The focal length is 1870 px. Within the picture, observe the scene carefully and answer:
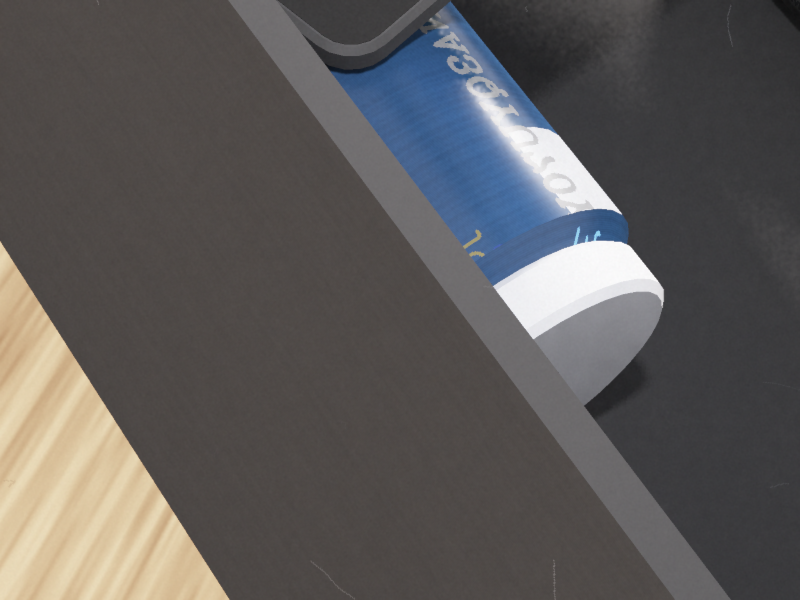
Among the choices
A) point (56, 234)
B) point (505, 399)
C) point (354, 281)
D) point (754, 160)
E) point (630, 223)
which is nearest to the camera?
point (505, 399)

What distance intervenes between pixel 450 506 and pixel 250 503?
68 mm

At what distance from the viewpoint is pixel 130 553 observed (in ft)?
1.353

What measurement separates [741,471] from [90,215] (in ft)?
0.615

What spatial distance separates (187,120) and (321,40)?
4.9cm

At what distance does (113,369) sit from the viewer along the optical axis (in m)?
0.426

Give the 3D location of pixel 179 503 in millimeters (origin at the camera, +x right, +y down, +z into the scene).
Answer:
(-50, 46, 420)

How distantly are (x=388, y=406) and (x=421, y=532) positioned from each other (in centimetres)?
2.5

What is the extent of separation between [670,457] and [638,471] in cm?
1.2

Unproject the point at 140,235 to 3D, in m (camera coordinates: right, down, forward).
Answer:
(-0.056, -0.014, 0.401)

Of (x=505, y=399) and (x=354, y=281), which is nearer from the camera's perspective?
(x=505, y=399)

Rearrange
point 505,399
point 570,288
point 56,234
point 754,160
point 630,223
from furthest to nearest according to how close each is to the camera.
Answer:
point 754,160 > point 630,223 > point 56,234 > point 570,288 > point 505,399

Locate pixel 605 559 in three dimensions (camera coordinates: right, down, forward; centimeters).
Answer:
(3.4, 4.4, 31.3)

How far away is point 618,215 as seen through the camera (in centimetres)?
42.5

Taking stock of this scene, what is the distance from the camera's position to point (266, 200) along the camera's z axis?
1.184 feet

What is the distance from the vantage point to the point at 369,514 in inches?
14.30

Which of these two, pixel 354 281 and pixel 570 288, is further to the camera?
pixel 570 288

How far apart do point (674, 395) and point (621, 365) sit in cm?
5.5

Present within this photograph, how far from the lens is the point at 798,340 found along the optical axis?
0.532 meters

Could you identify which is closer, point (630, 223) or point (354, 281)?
point (354, 281)

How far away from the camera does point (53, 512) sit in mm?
412

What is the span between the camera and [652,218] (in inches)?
21.30

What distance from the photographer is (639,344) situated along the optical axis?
1.459 ft
